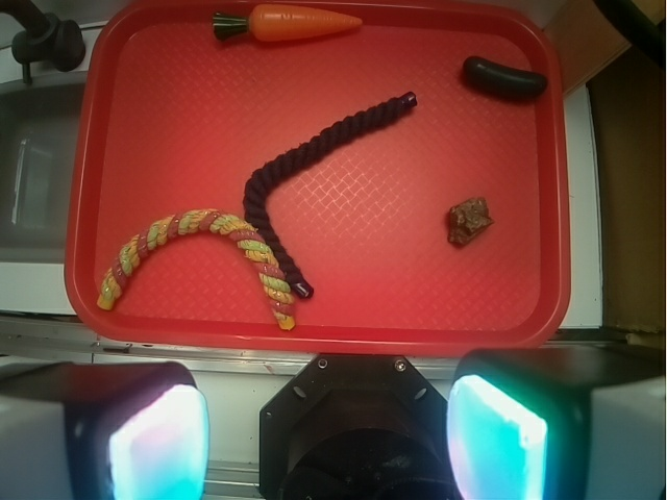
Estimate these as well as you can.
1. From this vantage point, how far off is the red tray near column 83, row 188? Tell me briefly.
Depth: 26.8 centimeters.
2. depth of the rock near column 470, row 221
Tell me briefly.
I'd say 26.3 centimeters.
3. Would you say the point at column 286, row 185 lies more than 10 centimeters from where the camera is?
yep
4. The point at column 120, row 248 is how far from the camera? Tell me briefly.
Looks like 27.6 centimeters.
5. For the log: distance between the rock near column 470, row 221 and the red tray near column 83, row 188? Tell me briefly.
They're about 30.9 centimeters apart.
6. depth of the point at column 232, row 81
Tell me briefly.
Roughly 28.8 centimeters from the viewpoint.
